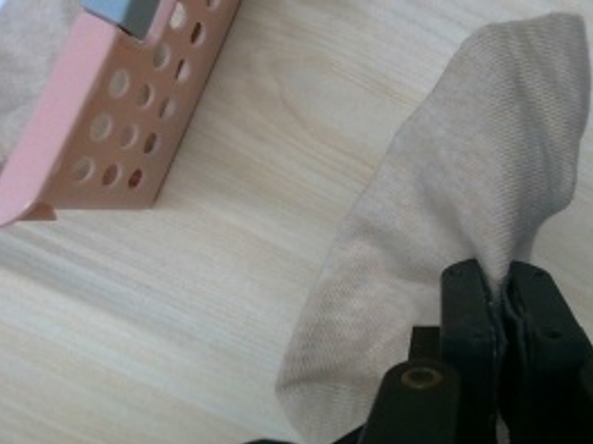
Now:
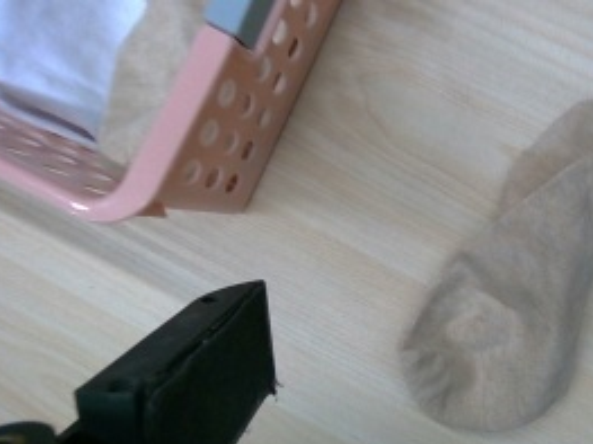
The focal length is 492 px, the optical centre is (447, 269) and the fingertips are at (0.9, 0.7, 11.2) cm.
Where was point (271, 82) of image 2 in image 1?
[173, 69]
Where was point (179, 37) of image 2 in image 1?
[59, 17]
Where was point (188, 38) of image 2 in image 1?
[69, 20]
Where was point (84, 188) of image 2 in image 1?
out of view
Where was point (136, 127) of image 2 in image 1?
[13, 119]
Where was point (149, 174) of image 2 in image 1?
[32, 173]
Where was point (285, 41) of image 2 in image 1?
[185, 26]
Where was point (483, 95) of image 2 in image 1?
[402, 85]
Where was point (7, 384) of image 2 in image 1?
out of view
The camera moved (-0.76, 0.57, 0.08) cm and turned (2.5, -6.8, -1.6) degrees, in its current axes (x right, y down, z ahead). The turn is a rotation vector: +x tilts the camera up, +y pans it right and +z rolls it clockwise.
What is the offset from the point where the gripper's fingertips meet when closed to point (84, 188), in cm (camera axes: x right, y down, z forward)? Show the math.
In image 1: out of view, so can't triangulate
Depth by eye ≈ 15.2 cm
Right of the camera ≈ -11.4 cm
Down from the camera ≈ -2.6 cm
From the fingertips = (right, down, depth) − fingertips = (-11.4, -2.6, 15.2) − (0.9, 0.7, 11.2) = (-12.3, -3.3, 4.0) cm
Would closing now pinch that exact spot? no
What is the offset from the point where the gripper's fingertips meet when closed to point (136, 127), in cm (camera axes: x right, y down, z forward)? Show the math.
In image 1: (13, 119)
Lens distortion: small
Without the rotation = (13, 119) rotated by (-2.5, 6.8, 1.6) degrees = (115, 144)
Disparity in x = 115 − 136 = -21 px
Pixels from centre = 115 − 447 = -332 px
Depth = (focal length × move right − pixels from centre × move ahead) ÷ disparity = (492 × (-0.76) − (-332) × 0.08) ÷ (-21) = (-373.92 − (-26.56)) ÷ (-21) = -347.36 ÷ (-21) = 16.5 cm
Right of the camera ≈ -10.6 cm
Down from the camera ≈ -4.8 cm
From the fingertips = (right, down, depth) − fingertips = (-10.6, -4.8, 16.5) − (0.9, 0.7, 11.2) = (-11.5, -5.5, 5.3) cm
Would closing now pinch that exact spot? no
